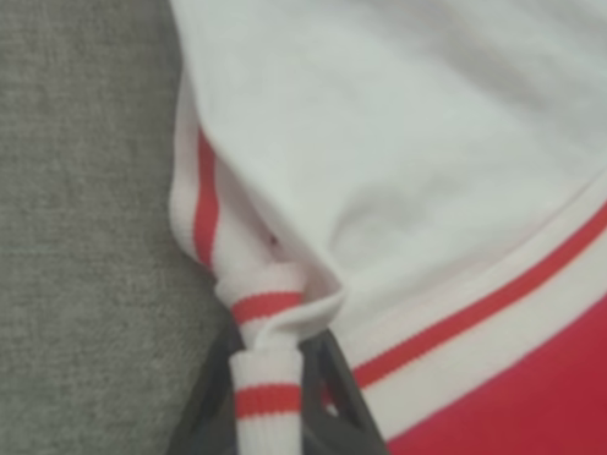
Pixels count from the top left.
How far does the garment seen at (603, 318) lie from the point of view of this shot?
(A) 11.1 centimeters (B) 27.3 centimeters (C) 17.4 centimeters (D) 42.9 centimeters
(A) 11.1 centimeters

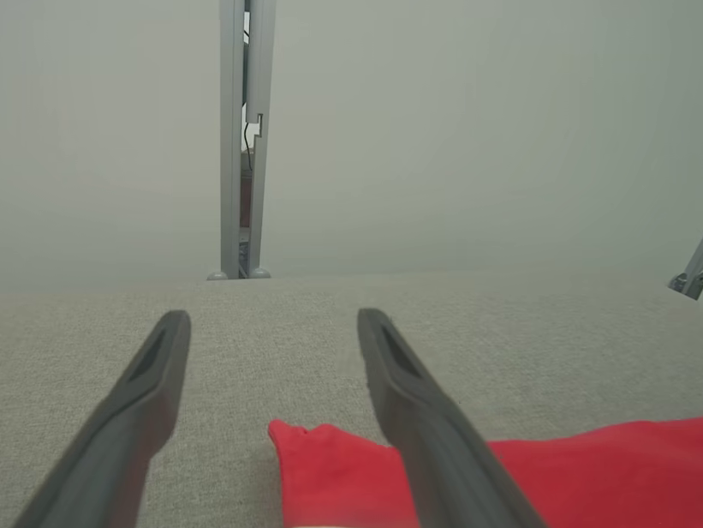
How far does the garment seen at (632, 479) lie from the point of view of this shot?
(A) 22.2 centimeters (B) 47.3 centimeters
(A) 22.2 centimeters

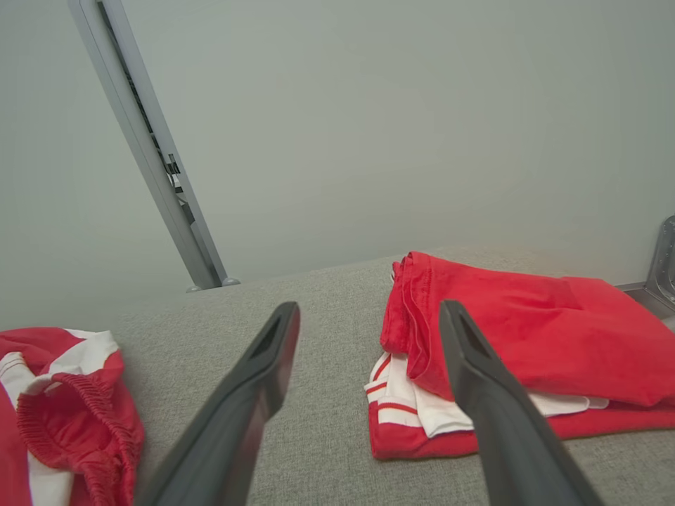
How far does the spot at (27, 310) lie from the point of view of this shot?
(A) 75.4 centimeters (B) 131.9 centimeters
(A) 75.4 centimeters

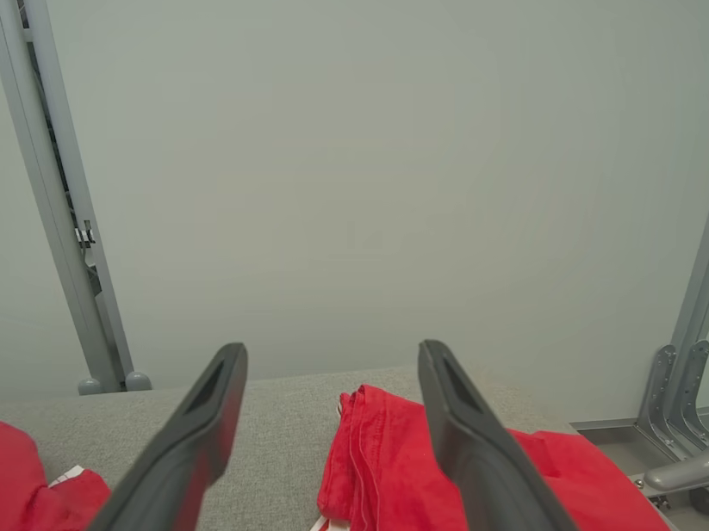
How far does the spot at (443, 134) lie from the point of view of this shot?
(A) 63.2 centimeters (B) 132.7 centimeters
(A) 63.2 centimeters

